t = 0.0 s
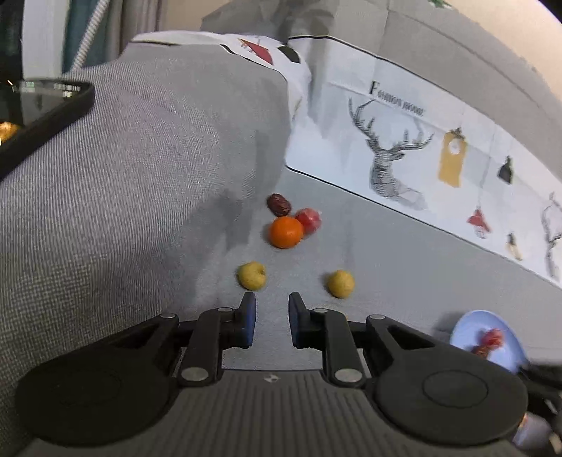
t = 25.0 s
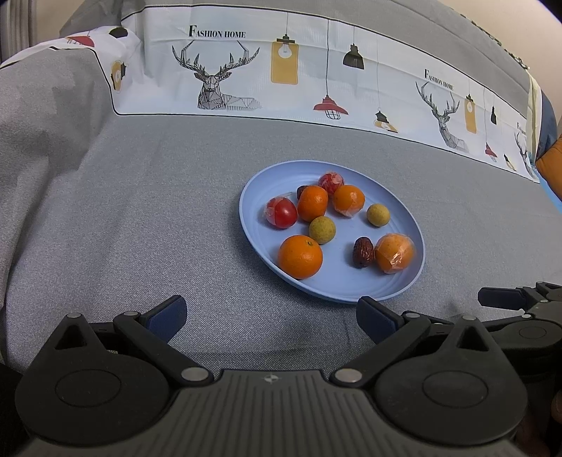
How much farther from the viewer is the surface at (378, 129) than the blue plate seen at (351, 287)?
28.4 centimetres
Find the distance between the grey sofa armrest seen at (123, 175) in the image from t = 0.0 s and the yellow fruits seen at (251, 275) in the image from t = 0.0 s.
16.1 centimetres
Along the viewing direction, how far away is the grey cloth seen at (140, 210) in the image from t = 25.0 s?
25.0 centimetres
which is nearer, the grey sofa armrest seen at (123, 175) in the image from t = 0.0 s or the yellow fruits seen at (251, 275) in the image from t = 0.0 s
the grey sofa armrest
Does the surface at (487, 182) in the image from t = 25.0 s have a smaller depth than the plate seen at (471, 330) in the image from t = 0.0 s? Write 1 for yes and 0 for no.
0
